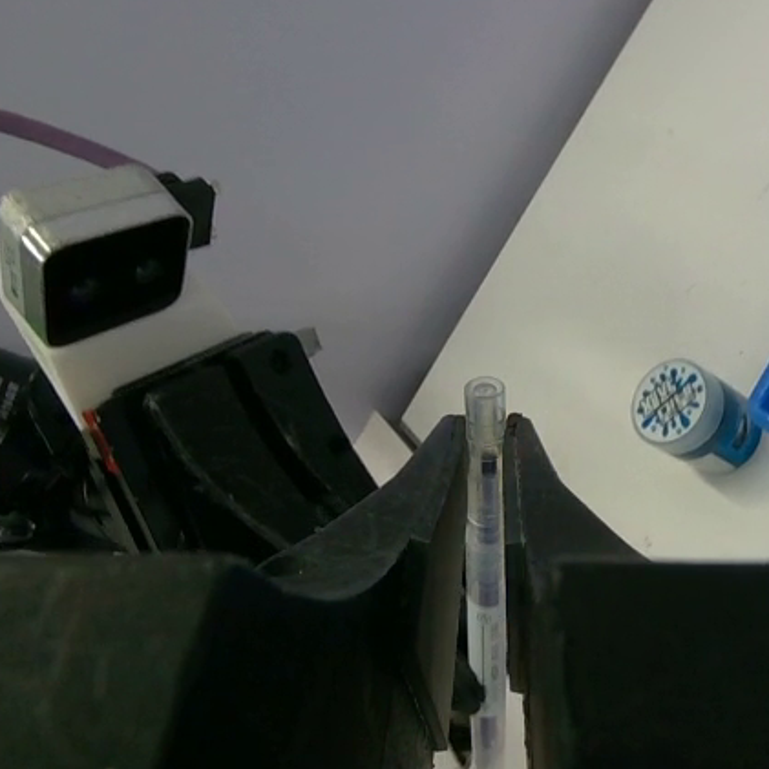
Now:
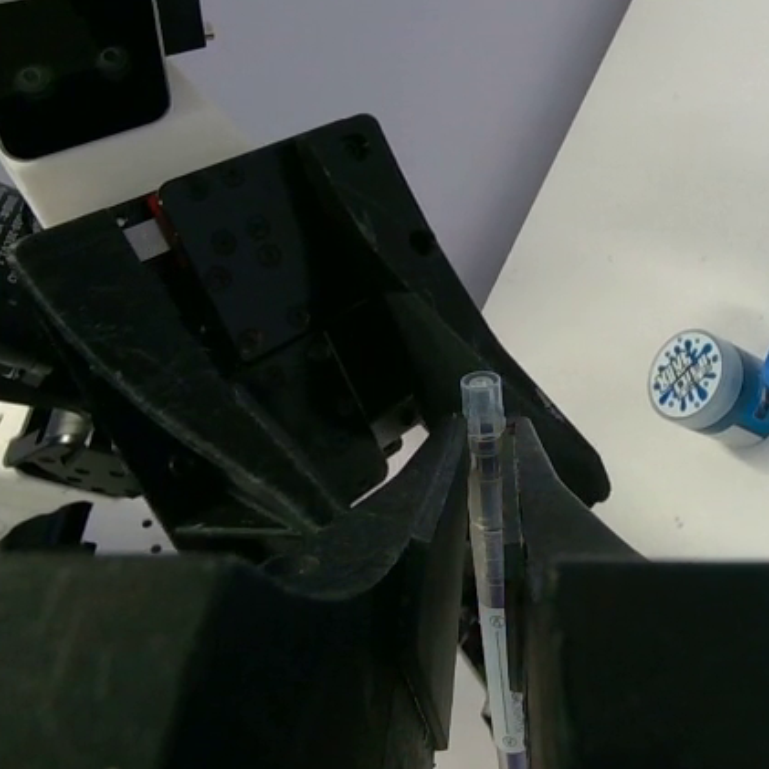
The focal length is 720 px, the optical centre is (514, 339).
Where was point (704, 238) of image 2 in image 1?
[691, 271]
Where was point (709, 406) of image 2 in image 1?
[691, 433]
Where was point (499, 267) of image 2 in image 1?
[483, 278]
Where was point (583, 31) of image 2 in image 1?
[585, 58]
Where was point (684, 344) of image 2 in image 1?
[669, 372]
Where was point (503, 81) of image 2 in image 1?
[504, 98]
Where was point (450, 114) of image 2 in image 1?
[450, 124]
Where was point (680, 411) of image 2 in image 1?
[662, 436]
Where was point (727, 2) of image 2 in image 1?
[729, 48]
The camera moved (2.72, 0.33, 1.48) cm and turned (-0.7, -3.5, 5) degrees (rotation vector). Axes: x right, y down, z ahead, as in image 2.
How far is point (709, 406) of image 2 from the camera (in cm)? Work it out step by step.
Match in image 1: (691, 433)
Lens distortion: small
Without the rotation = (691, 433) rotated by (0.7, 3.5, -5) degrees = (745, 408)
Disparity in x = 745 - 709 = 36 px
Pixels from centre = 745 - 514 = 231 px
Depth = (focal length * move right - pixels from centre * move ahead) / disparity = (720 * 2.72 - 231 * 1.48) / 36 = (1958.4 - 341.88) / 36 = 1616.52 / 36 = 44.9 cm
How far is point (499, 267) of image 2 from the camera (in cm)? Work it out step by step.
Match in image 1: (483, 278)
Lens distortion: small
Without the rotation = (483, 278) rotated by (0.7, 3.5, -5) degrees = (521, 270)
Disparity in x = 521 - 499 = 22 px
Pixels from centre = 521 - 514 = 7 px
Depth = (focal length * move right - pixels from centre * move ahead) / disparity = (720 * 2.72 - 7 * 1.48) / 22 = (1958.4 - 10.36) / 22 = 1948.04 / 22 = 88.5 cm
